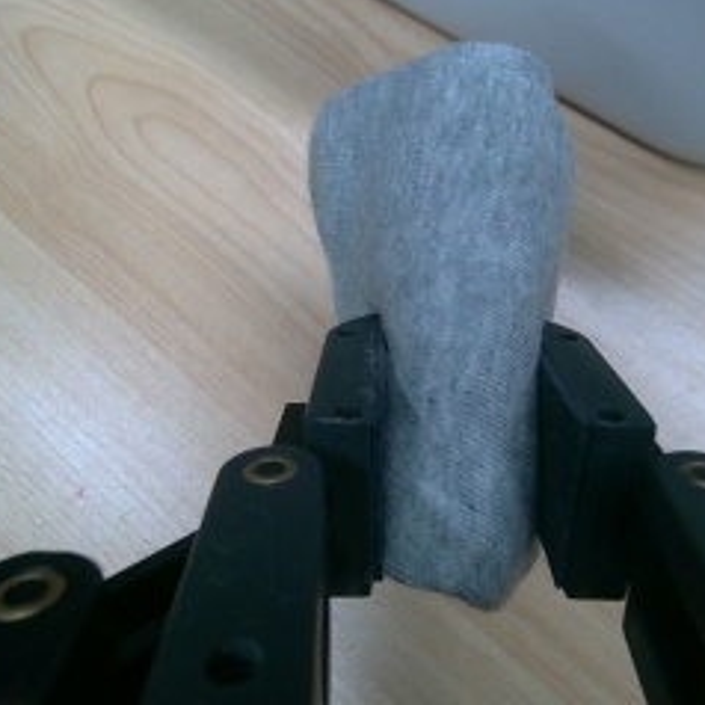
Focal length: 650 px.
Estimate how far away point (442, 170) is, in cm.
8.2
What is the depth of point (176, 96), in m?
0.19
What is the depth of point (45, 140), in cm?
18.9
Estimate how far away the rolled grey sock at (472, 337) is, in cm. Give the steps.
Real size ≈ 6.8 cm
Edge pixels: (419, 61), (518, 569)
Size in the image = √((518 − 419)² + (569 − 61)²) = 518 px
Depth = focal length × real size ÷ size in the image = 650 × 6.8 ÷ 518 = 8.5 cm
